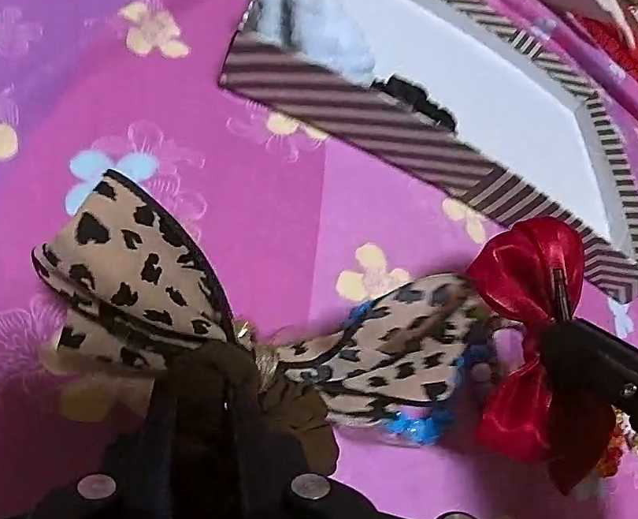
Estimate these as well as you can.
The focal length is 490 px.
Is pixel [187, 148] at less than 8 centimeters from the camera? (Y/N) N
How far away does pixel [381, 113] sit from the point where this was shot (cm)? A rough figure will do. 23 centimeters
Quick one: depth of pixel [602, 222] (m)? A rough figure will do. 0.36 meters
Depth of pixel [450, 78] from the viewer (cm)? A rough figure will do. 34 centimeters
